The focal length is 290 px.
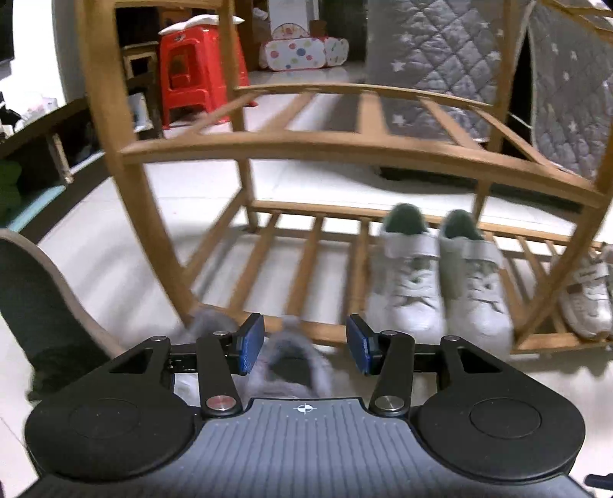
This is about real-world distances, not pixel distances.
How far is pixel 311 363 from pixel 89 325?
22.5cm

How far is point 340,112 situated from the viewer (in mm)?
1048

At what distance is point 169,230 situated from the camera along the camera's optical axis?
50.3 cm

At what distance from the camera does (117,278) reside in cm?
40.9

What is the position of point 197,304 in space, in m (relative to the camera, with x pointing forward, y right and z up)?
(0.308, -0.122, -0.060)

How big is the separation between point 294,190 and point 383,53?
1.078 feet

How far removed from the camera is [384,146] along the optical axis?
0.138 meters

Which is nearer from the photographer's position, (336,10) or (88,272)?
(88,272)

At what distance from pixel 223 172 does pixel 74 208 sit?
47.3 centimetres

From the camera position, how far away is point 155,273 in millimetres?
249

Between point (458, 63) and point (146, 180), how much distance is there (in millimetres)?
513

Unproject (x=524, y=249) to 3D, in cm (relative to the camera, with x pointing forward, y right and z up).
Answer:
(34.9, 33.8, 0.2)

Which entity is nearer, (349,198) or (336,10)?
(349,198)

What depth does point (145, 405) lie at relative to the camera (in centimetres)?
5.3

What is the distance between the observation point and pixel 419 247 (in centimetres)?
24.7

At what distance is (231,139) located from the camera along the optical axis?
15.3 cm

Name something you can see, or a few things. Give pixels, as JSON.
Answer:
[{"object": "post", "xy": [580, 243]}]
